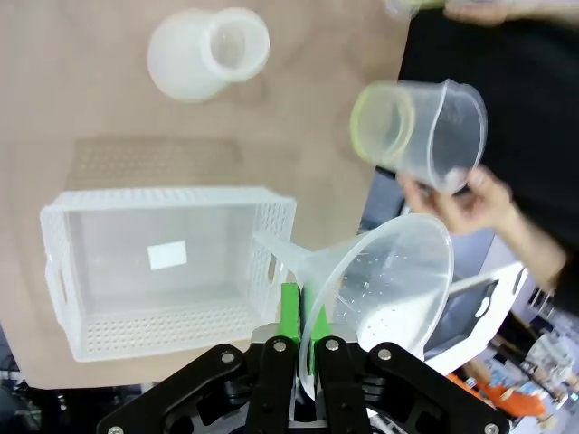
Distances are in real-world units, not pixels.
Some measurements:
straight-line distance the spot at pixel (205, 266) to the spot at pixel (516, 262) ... 127.1 centimeters
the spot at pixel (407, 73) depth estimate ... 47.3 centimeters
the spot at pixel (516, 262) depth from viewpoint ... 114.2 centimeters
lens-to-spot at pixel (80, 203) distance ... 27.8 centimeters
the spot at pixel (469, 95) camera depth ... 24.6 centimeters
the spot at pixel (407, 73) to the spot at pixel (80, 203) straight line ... 49.7 centimeters
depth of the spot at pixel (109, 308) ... 40.3 centimeters
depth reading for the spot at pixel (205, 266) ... 45.2 centimeters
